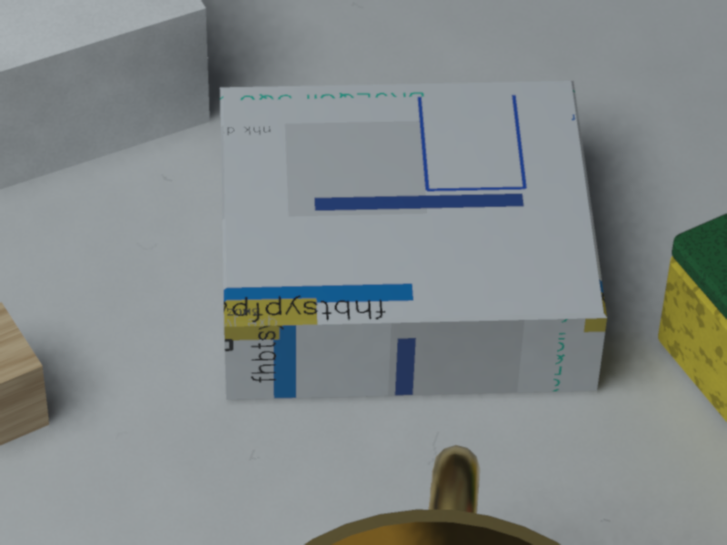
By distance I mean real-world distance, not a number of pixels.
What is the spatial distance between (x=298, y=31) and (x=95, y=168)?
7.5 centimetres

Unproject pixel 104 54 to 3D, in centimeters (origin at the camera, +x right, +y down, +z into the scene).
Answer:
(-6.6, -5.5, 66.9)

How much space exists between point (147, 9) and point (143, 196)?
4.9 centimetres

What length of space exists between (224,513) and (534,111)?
0.13 meters

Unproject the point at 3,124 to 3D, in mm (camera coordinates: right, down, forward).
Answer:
(-92, -38, 671)

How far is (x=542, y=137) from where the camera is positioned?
26.10 inches

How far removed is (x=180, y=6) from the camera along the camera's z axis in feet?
2.21

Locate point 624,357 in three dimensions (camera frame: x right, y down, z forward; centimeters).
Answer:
(6.5, 2.1, 65.4)

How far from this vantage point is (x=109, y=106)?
684mm

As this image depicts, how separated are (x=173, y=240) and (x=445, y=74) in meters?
0.09

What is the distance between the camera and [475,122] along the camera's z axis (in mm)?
666

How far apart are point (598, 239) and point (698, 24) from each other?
0.09m

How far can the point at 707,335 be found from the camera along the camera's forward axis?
631mm

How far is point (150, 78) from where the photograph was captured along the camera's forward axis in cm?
68.3

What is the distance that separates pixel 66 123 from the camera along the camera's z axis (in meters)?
0.68

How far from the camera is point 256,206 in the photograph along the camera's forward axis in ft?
2.12

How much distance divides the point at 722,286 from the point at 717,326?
11 mm

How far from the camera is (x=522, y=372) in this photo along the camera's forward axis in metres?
0.64
